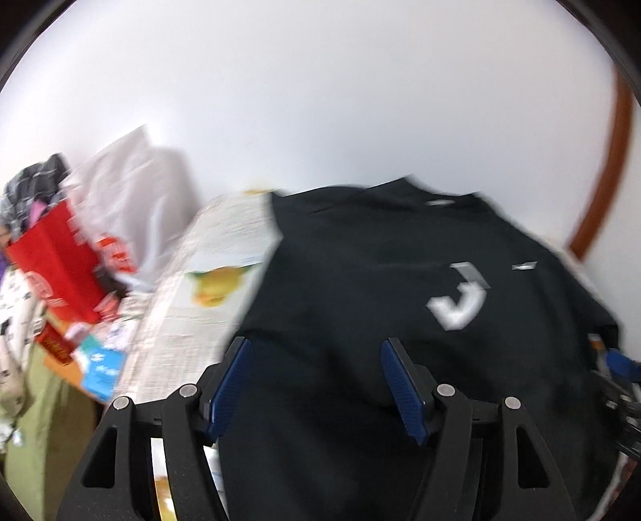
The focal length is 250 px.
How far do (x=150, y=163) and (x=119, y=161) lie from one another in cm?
5.8

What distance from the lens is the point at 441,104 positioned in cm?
29.8

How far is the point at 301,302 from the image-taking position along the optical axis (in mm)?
226

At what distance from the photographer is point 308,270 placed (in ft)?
0.83

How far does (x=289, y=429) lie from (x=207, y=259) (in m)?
0.22

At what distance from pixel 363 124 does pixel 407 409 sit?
398 mm

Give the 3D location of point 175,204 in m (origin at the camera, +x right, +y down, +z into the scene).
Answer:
(-0.271, -0.140, 0.404)

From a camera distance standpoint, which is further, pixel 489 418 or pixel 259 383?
pixel 259 383

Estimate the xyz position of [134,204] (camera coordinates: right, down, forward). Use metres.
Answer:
(-0.308, -0.123, 0.320)

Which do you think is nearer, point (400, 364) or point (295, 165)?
point (400, 364)

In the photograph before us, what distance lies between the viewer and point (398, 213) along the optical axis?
0.35 meters

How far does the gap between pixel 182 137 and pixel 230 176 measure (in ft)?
0.41

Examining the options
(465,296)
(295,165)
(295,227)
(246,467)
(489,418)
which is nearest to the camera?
(489,418)

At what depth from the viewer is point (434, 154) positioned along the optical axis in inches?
14.31

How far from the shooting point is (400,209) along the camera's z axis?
0.35m

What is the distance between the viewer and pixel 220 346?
0.21 m

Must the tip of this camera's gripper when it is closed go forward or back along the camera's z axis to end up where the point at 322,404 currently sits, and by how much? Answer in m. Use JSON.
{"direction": "forward", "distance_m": 0.038}

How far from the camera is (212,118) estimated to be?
12.82 inches

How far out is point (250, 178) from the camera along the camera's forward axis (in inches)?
16.16

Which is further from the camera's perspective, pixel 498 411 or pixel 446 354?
pixel 446 354

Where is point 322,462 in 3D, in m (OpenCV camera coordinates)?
(0.004, 0.131, 0.140)

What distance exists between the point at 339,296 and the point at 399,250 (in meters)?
0.11

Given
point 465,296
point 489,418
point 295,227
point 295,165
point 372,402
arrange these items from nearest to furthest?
point 489,418 → point 372,402 → point 465,296 → point 295,227 → point 295,165

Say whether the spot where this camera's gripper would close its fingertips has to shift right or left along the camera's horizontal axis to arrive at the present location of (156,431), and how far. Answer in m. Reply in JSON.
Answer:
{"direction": "left", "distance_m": 0.056}

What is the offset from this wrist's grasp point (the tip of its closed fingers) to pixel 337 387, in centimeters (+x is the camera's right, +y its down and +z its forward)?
(1.6, 5.0, 4.6)

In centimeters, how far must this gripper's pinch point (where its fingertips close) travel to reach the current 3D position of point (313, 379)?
6.4

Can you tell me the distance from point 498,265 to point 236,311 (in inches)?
13.72
